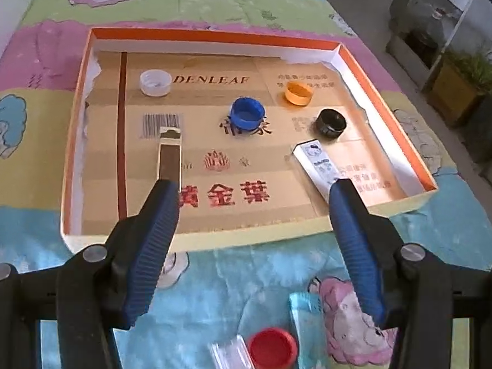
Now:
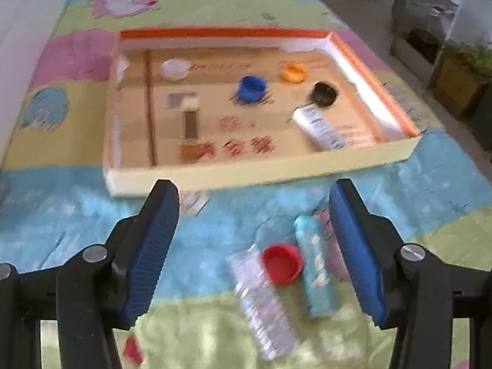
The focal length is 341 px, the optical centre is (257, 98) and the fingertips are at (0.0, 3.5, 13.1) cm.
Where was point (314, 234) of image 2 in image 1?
[311, 314]
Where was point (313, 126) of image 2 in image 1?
[316, 169]
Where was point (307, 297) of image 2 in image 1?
out of view
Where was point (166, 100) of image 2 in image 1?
[142, 124]
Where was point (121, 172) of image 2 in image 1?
[82, 223]
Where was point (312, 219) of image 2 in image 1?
[309, 293]
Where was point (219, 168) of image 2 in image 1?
[201, 224]
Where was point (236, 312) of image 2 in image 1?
out of view
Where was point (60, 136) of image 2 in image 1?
[14, 166]
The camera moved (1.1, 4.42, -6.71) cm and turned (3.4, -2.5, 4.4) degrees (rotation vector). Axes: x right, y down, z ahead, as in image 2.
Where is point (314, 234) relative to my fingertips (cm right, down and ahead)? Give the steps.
Match in image 1: (311, 314)
Lens distortion: too large to triangulate
Depth: about 24.5 cm
Right of the camera: about 4.4 cm
Down from the camera: about 10.5 cm
From the fingertips = (right, down, depth) - fingertips = (4.4, 10.5, 24.5) - (0.0, 3.5, 13.1) = (4.4, 7.0, 11.4) cm
Would closing now pinch that exact spot? no
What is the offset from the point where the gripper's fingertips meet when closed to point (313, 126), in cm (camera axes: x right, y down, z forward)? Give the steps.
Match in image 1: (316, 169)
Lens distortion: small
Without the rotation = (316, 169) rotated by (-3.4, 2.5, -4.4) degrees = (339, 186)
Disparity in y = 186 - 126 = 60 px
Pixels from centre = 186 - 98 = 88 px
Depth = (focal length * move down - pixels from centre * move ahead) / disparity = (341 * 4.42 - 88 * (-6.71)) / 60 = (1507.22 - (-590.48)) / 60 = 2097.7 / 60 = 35.0 cm
Right of the camera = (x - centre x) * depth / focal length = (313 - 257) * 35.0 / 341 = 5.7 cm
Down from the camera = (y - centre y) * depth / focal length = (126 - 98) * 35.0 / 341 = 2.9 cm
From the fingertips = (right, down, depth) - fingertips = (5.7, 2.9, 35.0) - (0.0, 3.5, 13.1) = (5.7, -0.6, 21.9) cm
Would closing now pinch that exact spot? no
